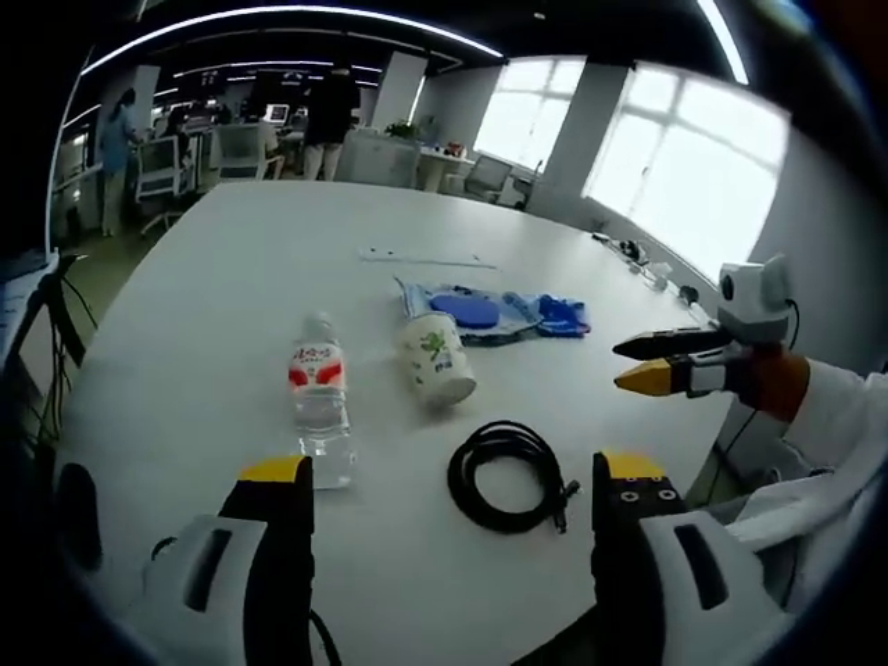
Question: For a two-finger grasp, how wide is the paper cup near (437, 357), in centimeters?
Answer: 6.1 centimeters.

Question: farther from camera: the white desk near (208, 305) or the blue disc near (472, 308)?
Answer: The blue disc.

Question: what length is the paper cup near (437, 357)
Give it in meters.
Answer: 0.097 meters.

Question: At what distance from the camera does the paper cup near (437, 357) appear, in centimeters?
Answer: 27.0 centimeters.

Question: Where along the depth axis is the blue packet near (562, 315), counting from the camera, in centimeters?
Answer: 50.9 centimeters.

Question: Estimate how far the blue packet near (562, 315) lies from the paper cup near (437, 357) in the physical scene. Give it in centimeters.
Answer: 32.6 centimeters.

